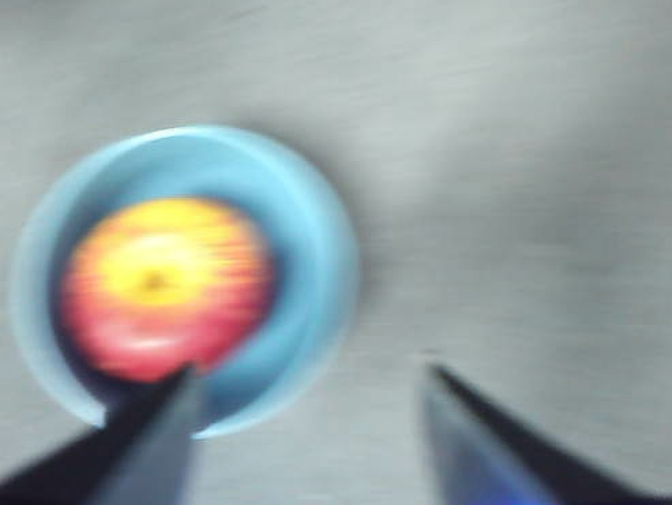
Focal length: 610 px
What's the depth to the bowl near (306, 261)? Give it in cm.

27.6cm

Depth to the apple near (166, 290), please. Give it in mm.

222mm

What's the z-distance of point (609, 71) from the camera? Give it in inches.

12.5in

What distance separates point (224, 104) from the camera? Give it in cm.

29.6cm

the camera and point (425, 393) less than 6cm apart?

No

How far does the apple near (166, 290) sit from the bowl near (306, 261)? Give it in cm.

7.3cm

